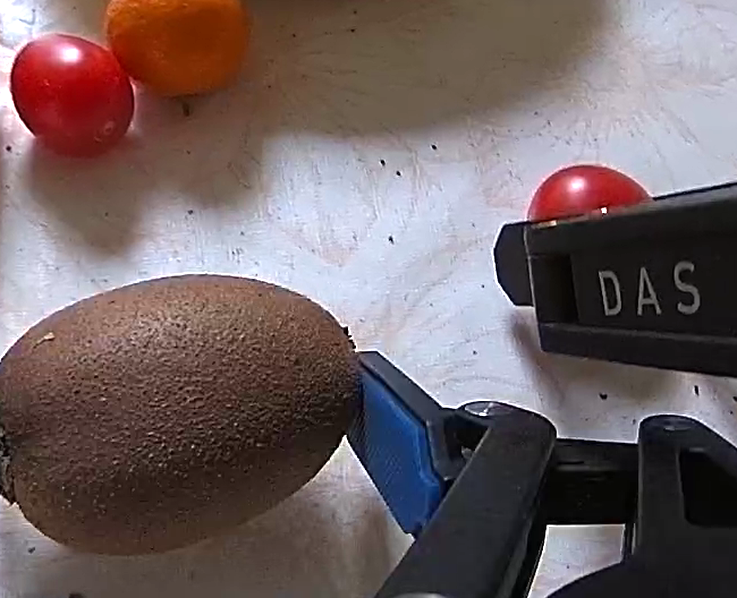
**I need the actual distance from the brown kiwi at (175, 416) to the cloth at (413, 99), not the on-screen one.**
13.6cm

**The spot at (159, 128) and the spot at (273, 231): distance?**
4.4cm

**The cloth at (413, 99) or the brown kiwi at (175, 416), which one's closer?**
The brown kiwi

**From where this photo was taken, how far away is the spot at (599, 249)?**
10.8cm

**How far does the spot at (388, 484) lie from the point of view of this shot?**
12.9cm

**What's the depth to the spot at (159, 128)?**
21.5cm

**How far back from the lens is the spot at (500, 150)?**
22.5cm

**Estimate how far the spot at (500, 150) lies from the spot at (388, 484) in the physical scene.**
12.2cm

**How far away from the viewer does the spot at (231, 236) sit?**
20.1cm

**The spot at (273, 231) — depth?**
20.3cm

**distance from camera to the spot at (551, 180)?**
19.7cm

